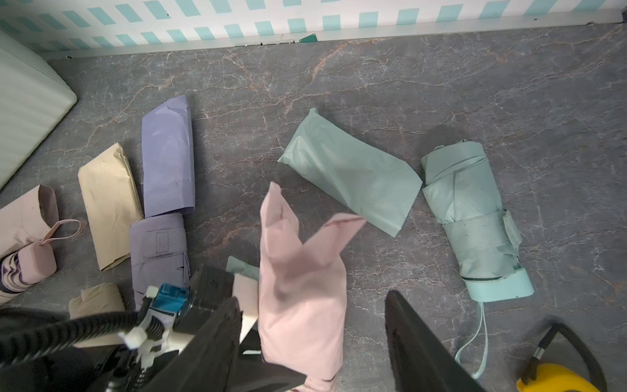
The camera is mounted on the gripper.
To be level with the lilac sleeve at column 168, row 155, the gripper must still advance 24.4 centimeters.
The range from the camera to the mint umbrella at column 474, row 217 is 22.7 centimeters.
In the comparison of the mint sleeve at column 349, row 176 and the lilac umbrella at column 157, row 251, the gripper's nearest is the mint sleeve.
The photo places the beige sleeve at column 108, row 200 at a depth of 33.3 centimeters.
The side-to-side move that centers the gripper on the lilac sleeve at column 168, row 155 is 20.8 centimeters to the left.
